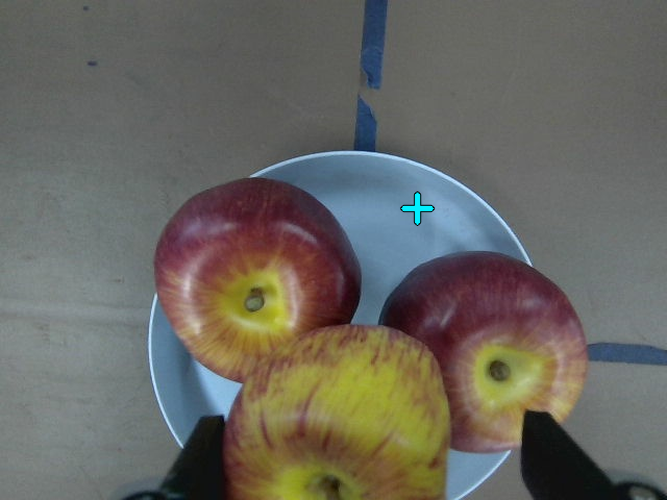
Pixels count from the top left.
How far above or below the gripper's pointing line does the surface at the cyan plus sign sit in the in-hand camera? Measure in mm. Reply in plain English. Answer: About 71 mm up.
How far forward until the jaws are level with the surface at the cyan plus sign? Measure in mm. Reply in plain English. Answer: Still 70 mm.
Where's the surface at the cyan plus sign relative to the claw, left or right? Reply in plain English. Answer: Pretty sure it's right.
